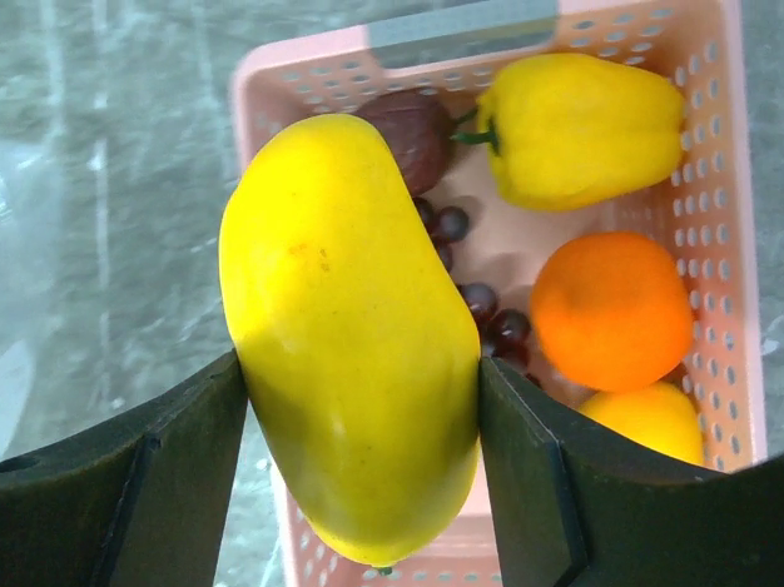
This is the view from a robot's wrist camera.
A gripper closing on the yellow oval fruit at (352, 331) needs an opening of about 2 inches.
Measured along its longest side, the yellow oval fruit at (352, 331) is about 4 inches.
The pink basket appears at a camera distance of 10 inches.
